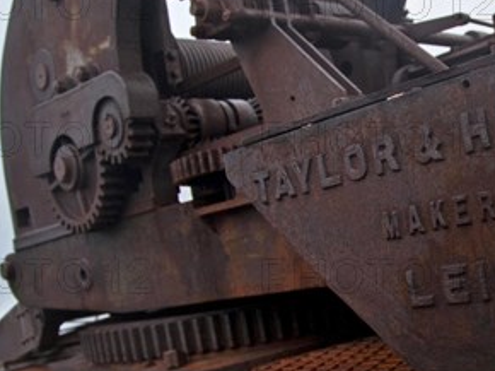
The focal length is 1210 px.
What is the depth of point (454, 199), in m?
2.942
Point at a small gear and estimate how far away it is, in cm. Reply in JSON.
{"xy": [87, 188], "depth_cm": 466.1}
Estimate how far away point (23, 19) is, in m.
5.107
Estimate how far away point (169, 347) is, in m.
4.374
